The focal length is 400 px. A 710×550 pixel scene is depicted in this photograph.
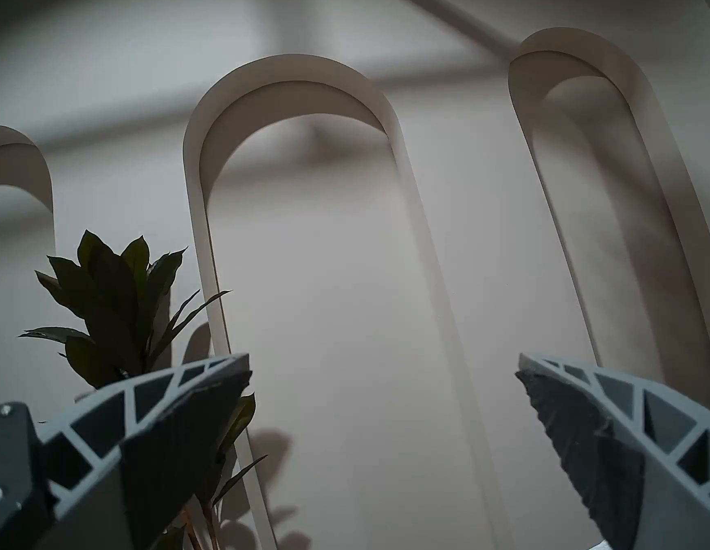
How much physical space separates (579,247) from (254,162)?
1.447 meters

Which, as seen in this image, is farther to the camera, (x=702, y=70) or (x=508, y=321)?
(x=702, y=70)

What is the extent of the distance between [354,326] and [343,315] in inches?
2.35

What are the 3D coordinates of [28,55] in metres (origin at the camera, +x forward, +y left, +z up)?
(1.407, 1.389, 0.895)

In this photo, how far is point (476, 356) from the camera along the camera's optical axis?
1.359 meters

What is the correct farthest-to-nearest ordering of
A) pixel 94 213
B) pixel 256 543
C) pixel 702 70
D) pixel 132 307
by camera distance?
pixel 702 70 > pixel 94 213 > pixel 256 543 > pixel 132 307

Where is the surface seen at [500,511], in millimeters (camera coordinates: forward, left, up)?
(1343, -508, -855)

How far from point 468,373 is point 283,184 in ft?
3.313

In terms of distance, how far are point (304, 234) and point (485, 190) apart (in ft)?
2.364

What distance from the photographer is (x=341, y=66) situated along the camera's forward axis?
1493 millimetres

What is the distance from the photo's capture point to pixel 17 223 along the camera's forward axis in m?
1.453

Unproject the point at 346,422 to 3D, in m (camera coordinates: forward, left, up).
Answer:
(1.486, 0.036, -0.550)

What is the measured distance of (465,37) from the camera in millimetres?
1541

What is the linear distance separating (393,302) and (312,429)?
55.9cm

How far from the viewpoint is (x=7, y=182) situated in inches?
58.02

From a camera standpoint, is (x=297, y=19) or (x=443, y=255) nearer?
(x=443, y=255)

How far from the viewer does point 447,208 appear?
142.5cm

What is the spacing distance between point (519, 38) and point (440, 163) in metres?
0.754

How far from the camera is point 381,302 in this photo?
155.1cm

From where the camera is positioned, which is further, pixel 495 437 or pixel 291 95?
pixel 291 95

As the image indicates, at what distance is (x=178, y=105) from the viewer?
1408 mm

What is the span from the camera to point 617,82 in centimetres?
176.9

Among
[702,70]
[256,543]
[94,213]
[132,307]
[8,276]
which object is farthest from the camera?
[702,70]
